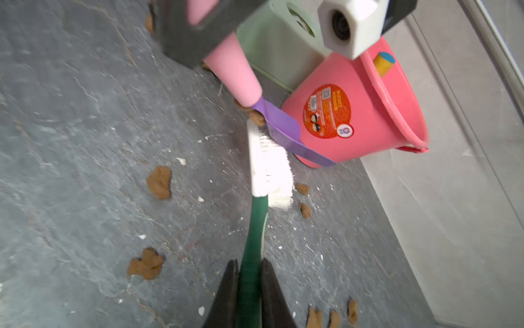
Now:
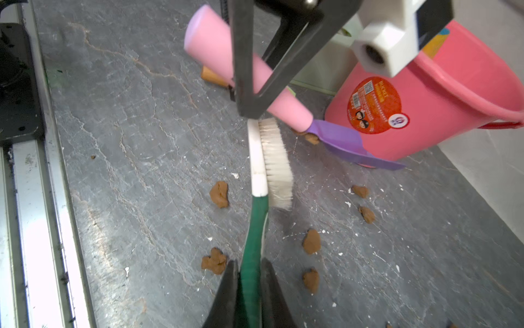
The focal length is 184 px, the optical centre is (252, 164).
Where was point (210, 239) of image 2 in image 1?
[142, 237]
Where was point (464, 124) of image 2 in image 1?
[389, 143]
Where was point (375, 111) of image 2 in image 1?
[328, 117]
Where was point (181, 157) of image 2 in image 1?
[108, 128]
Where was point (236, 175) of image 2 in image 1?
[182, 161]
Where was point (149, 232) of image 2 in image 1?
[46, 230]
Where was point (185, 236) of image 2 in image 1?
[106, 234]
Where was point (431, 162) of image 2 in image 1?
[353, 167]
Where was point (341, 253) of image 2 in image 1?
[280, 247]
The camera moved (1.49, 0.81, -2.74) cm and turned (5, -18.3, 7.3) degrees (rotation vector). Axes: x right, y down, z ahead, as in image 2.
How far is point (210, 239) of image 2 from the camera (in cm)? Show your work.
Match in image 1: (142, 237)
Lens distortion: small, but non-square pixels can throw off triangulation
Depth by eye ≈ 23.2 cm
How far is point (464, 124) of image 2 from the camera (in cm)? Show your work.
Match in image 1: (389, 143)
Lens distortion: small
Without the rotation = (389, 143) rotated by (-5, 18.3, -7.3) degrees = (506, 126)
Shift in x = 506 - 464 = 42 px
Pixels from centre = 506 - 252 = 254 px
Depth = (focal length · move right - pixels from centre · move ahead) / shift = (184 · 1.49 - 254 · (-2.74)) / 42 = (274.16 - (-695.96)) / 42 = 970.12 / 42 = 23.1 cm
